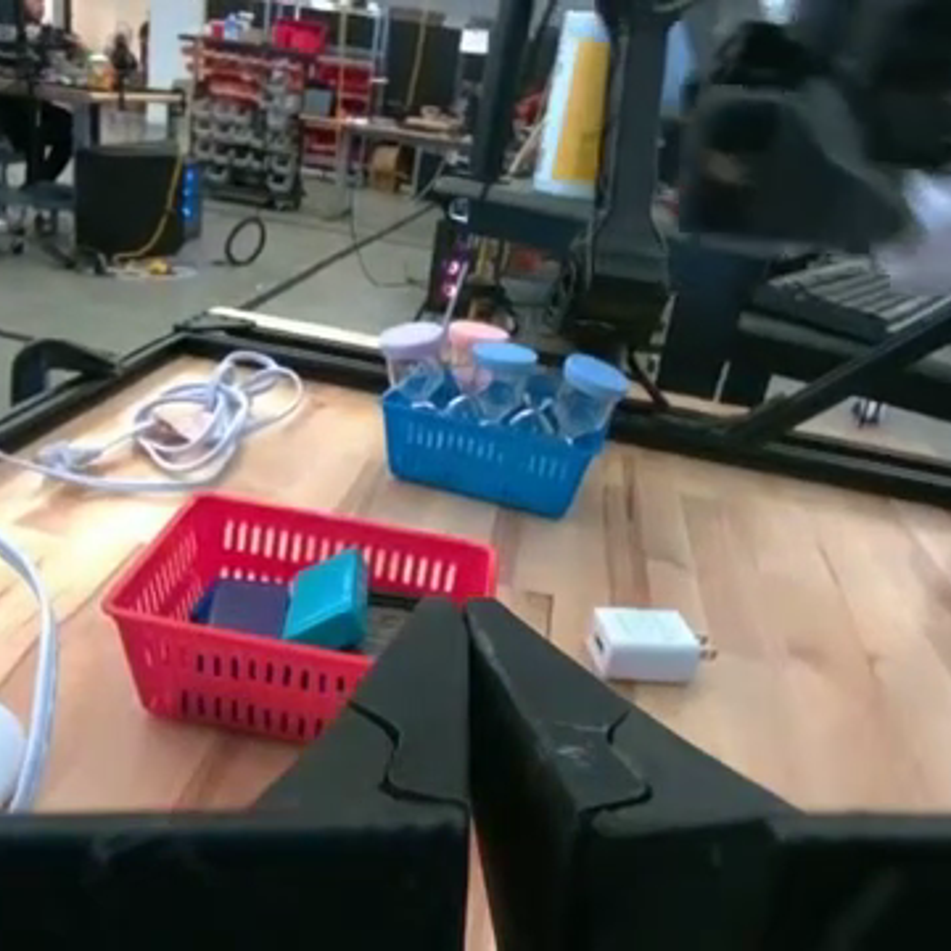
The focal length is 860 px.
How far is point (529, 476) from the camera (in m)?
0.577
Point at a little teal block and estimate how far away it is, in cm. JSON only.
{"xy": [326, 590], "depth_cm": 38.4}
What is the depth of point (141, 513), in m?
0.519
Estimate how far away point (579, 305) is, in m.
0.687
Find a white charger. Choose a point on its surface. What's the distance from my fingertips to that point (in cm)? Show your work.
Where the fingertips would meet: pixel (470, 633), depth: about 11.0 cm
White charger: pixel (643, 643), depth: about 42.3 cm
Forward = object depth - fingertip depth = 42.3 - 11.0 = 31.3 cm
Right of the fingertips: about 11.5 cm
Down from the fingertips: about 6.0 cm
Straight-line distance = sqrt(forward^2 + right^2 + down^2) = sqrt(31.3^2 + 11.5^2 + 6.0^2) = 33.9 cm
